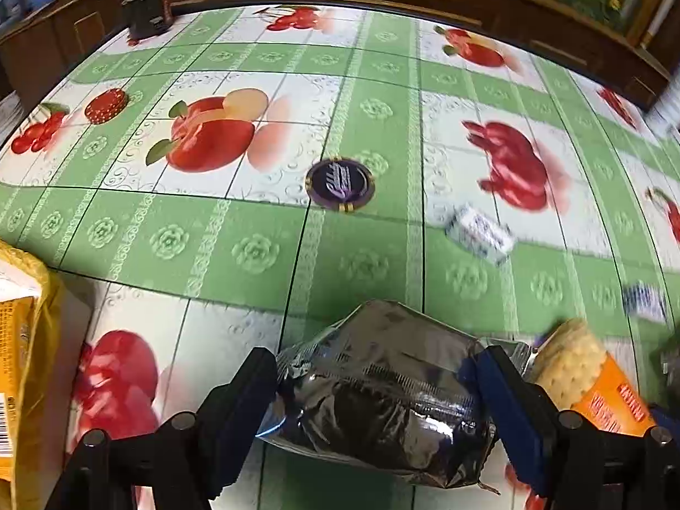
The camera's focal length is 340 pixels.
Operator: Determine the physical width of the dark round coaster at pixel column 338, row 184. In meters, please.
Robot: 0.038 meters
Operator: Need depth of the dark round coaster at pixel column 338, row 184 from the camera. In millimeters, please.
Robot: 178 millimeters
